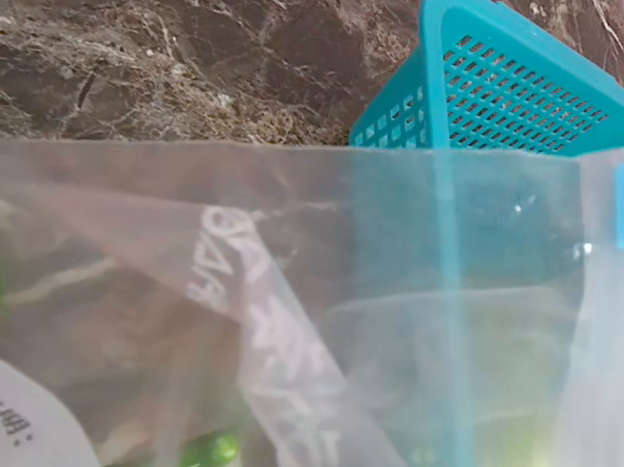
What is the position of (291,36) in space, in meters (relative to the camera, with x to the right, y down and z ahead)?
(-0.006, -0.106, 0.406)

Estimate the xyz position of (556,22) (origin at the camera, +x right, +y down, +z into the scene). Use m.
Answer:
(0.240, -0.194, 0.610)

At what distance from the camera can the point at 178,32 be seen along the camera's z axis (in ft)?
1.19

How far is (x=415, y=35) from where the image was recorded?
1.558 ft

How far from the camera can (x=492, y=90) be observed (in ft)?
1.34

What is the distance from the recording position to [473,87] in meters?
0.40

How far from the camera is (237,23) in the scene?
385 millimetres

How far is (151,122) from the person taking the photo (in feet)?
1.12

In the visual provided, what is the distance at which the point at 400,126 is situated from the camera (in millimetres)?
346

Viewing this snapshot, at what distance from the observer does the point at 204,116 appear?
1.181ft

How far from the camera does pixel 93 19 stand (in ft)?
1.11

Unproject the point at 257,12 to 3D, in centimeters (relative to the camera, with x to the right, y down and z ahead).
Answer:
(-2.4, -11.4, 39.6)
